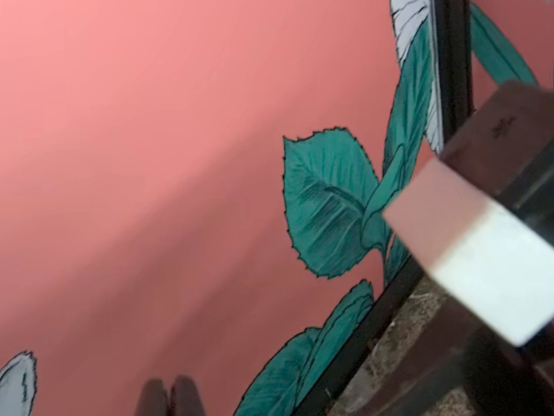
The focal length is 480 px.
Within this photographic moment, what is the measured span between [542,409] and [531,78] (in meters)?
0.540

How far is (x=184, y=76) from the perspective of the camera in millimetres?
374

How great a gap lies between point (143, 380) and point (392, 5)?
0.460m

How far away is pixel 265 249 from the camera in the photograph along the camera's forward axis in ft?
1.661

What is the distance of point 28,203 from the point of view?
297 mm

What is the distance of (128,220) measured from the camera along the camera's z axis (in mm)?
365

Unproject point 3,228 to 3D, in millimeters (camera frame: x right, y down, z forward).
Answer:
(-178, 14, 288)

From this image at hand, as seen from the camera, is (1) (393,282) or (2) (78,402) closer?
(2) (78,402)

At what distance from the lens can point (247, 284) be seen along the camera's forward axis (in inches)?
19.53

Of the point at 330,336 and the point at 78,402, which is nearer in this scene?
the point at 78,402

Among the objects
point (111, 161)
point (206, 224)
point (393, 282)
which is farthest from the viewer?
point (393, 282)

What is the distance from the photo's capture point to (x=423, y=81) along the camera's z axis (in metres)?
0.667

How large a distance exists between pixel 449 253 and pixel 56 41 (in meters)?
0.273

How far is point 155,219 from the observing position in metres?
0.386

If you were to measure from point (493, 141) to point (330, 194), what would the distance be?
0.459 meters

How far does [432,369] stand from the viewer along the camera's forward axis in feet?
0.628

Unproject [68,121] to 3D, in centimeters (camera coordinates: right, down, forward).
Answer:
(-14.3, -5.5, 30.5)

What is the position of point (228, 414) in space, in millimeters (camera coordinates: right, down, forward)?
(-55, 190, 518)

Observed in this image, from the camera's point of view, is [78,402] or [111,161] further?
[78,402]

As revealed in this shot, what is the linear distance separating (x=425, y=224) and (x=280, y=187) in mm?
385

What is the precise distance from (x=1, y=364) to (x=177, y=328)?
0.156 meters

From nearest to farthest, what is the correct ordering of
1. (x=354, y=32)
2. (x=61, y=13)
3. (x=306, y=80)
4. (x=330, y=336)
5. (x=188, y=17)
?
(x=61, y=13) < (x=188, y=17) < (x=306, y=80) < (x=354, y=32) < (x=330, y=336)

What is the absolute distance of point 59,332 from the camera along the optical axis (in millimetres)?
341
